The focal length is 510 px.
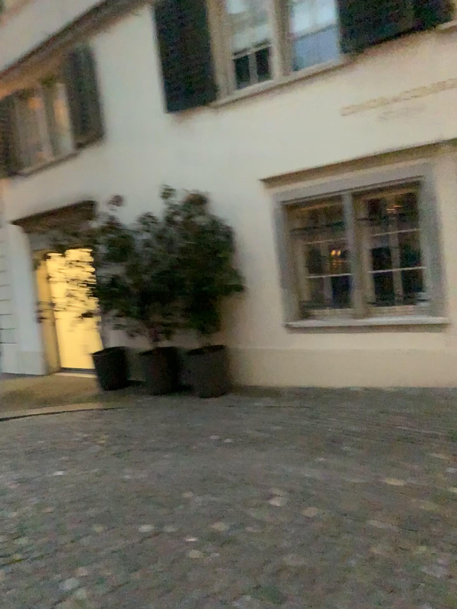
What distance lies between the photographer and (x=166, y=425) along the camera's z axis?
482cm

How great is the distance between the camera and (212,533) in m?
2.73

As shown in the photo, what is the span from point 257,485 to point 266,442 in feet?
2.57

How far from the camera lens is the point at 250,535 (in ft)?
8.73

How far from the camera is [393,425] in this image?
4.07m

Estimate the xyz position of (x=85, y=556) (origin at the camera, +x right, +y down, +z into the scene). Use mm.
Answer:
(-745, 1361, 2654)

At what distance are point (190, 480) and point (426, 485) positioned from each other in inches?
59.6

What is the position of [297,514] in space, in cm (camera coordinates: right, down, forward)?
(39, 121, 282)

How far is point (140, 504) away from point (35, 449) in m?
1.84

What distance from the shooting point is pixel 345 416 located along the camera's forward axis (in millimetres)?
4480

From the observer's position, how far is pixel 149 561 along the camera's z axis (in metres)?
2.52

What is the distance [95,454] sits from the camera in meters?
4.27

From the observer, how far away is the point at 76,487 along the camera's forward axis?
142 inches

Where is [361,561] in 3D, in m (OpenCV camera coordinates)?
(0.61, 1.21, 2.31)

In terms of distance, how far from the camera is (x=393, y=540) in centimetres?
245
